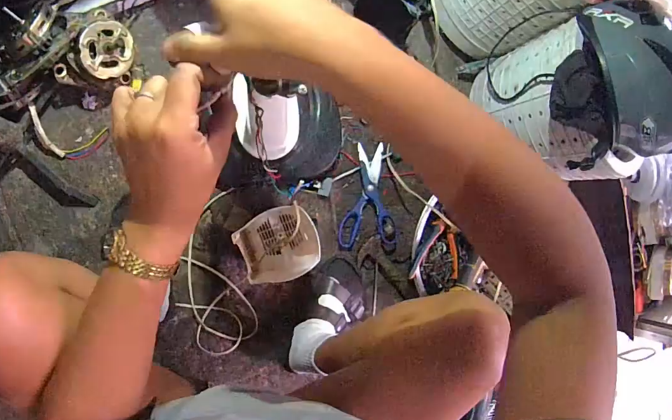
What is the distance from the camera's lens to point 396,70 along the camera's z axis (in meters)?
0.20

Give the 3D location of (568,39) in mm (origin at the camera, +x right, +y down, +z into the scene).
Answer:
(400, -252, 514)

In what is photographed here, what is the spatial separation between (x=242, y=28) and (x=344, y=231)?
57.6 centimetres

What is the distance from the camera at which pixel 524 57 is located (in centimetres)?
63.3

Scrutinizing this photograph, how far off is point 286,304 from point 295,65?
597 millimetres

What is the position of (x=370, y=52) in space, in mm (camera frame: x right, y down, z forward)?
(22, -82, 197)

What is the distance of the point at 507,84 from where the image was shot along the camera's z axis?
0.67m

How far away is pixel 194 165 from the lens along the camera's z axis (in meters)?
0.25

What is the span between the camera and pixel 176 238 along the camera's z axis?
0.890 feet

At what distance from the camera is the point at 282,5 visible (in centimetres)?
20.1

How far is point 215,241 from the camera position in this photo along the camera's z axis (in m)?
0.71

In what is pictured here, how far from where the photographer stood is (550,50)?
1.847 ft

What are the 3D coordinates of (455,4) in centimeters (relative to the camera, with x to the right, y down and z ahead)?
(27.5, -40.6, 71.2)

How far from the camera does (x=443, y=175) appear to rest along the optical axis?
218mm
